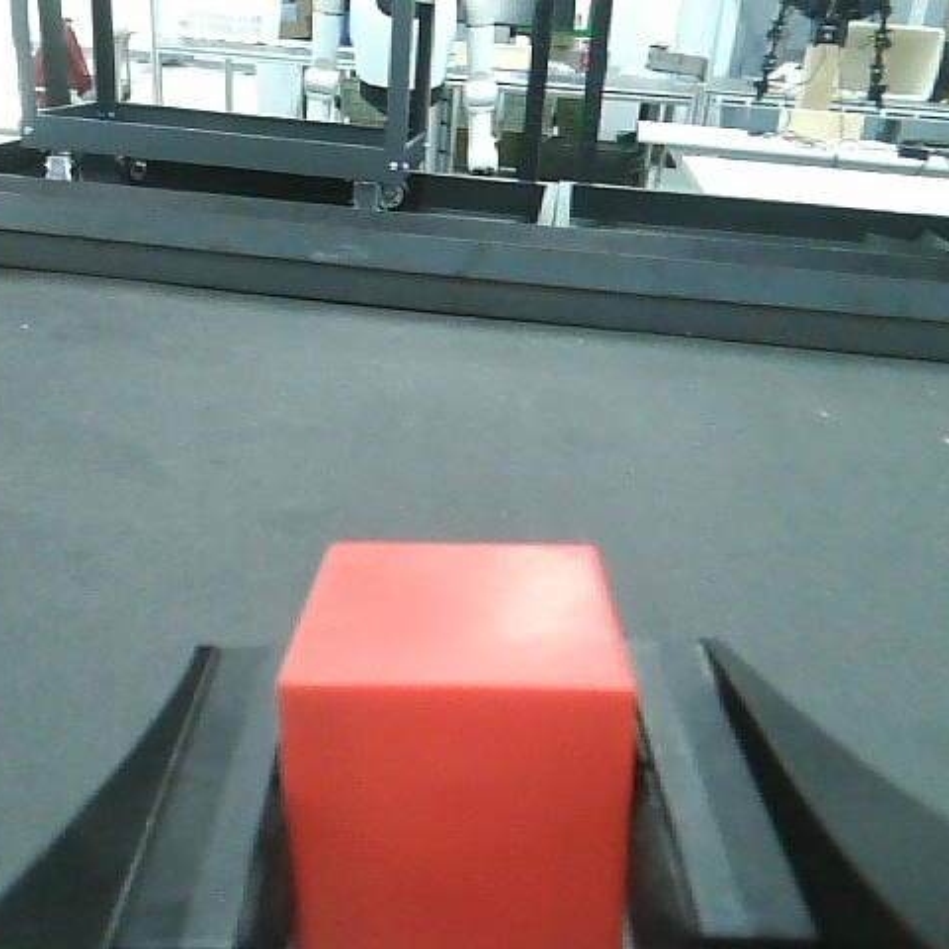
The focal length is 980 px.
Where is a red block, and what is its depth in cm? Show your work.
Location: (457, 687)
Edges: (281, 746), (633, 746)
Span in pixels = 633 - 281 = 352 px
Physical span: about 3.2 cm
Depth = focal length * physical span / span in pixels = 980 * 3.2 / 352 = 8.9 cm
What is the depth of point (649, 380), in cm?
85.2
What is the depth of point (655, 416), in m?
0.782
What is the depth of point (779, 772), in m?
0.084
